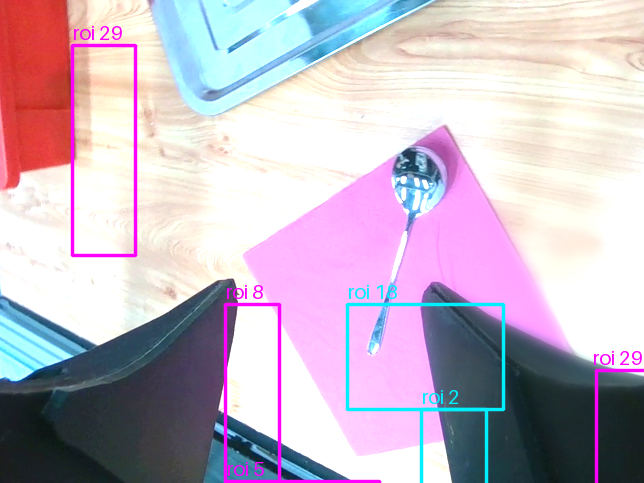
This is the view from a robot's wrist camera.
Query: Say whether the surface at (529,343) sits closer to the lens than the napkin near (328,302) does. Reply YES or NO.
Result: YES
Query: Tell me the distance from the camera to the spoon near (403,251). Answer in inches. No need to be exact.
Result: 12 in
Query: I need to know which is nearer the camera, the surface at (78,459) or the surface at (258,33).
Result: The surface at (78,459)
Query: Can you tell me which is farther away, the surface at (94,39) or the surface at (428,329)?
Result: The surface at (94,39)
